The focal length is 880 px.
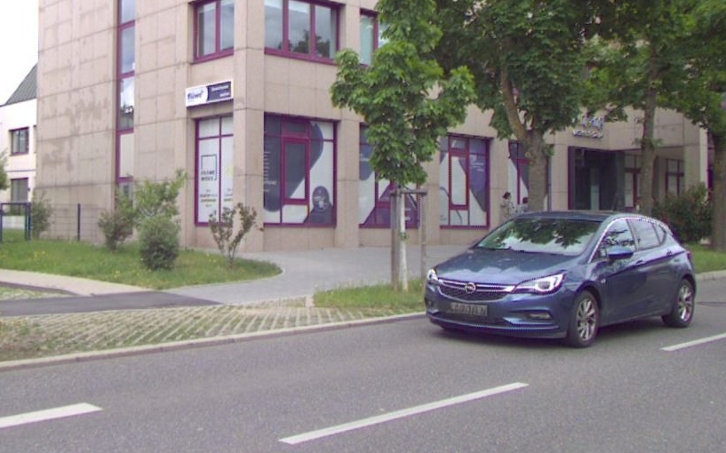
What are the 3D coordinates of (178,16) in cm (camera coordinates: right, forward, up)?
(-531, 2508, 590)

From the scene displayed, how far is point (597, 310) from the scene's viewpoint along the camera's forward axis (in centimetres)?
1045

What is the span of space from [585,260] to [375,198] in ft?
55.9

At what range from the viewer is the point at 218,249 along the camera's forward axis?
71.1 ft

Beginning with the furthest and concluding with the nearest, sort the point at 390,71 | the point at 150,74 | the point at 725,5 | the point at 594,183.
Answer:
1. the point at 594,183
2. the point at 150,74
3. the point at 725,5
4. the point at 390,71

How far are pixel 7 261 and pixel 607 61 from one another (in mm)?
16221

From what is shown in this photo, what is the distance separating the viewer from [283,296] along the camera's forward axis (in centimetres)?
1509

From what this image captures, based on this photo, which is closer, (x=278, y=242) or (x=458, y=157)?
(x=278, y=242)

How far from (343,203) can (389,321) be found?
14676 mm

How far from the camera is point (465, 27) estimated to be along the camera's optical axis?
65.3 ft

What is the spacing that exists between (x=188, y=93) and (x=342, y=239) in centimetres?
601

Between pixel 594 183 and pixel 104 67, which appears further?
pixel 594 183

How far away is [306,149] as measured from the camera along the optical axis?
82.5 ft

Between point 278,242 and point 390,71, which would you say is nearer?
point 390,71

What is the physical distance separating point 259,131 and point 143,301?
9957 millimetres

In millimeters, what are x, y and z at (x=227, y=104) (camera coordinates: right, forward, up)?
(-3678, 23857, 3195)

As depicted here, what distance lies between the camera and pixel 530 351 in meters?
9.61

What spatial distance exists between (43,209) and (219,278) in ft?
42.4

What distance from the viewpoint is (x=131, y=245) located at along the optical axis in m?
22.4

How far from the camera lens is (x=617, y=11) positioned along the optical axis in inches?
840

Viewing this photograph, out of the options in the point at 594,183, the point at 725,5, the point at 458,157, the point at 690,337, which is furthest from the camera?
the point at 594,183

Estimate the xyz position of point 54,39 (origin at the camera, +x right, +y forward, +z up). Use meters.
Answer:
(-11.01, 30.25, 6.50)

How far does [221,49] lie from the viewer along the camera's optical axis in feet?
79.4
